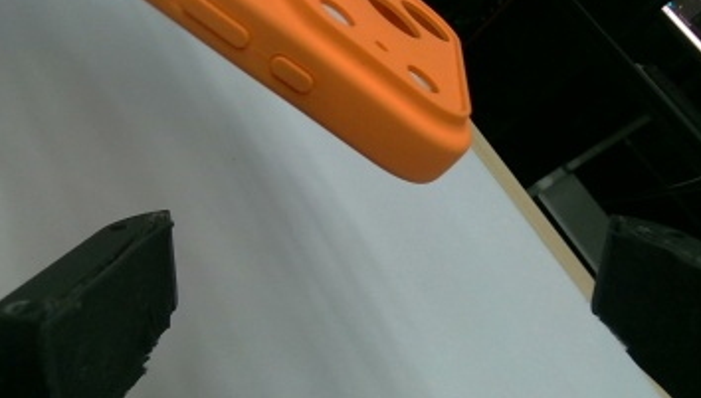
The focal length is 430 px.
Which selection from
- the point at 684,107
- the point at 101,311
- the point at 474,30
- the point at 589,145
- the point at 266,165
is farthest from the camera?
the point at 474,30

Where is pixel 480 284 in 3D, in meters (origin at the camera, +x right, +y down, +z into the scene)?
(0.083, 0.054, 0.277)

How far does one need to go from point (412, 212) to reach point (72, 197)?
18.8 centimetres

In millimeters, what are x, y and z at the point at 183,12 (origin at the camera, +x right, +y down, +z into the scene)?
(-31, -34, 77)

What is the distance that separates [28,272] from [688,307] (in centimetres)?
16.8

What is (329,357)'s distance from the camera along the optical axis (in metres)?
0.182

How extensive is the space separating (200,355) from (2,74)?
0.132 meters

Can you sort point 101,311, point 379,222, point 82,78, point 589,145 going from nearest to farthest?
point 101,311
point 82,78
point 379,222
point 589,145

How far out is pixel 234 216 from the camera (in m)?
0.191

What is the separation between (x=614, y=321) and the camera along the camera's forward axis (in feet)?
0.282

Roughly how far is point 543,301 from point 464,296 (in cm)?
8.9

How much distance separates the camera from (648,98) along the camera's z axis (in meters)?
0.846

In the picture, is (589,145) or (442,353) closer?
(442,353)

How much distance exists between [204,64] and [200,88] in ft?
0.065

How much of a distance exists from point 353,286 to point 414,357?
46mm

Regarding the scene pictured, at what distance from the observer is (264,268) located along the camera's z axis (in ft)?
0.611

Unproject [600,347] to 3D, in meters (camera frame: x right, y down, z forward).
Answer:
(0.189, 0.112, 0.328)

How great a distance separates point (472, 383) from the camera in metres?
0.225

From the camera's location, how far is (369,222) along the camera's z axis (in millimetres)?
245

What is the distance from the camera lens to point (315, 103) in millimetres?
82

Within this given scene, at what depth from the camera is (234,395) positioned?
15.1 cm

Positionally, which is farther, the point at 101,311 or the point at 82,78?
the point at 82,78

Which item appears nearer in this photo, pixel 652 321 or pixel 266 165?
pixel 652 321
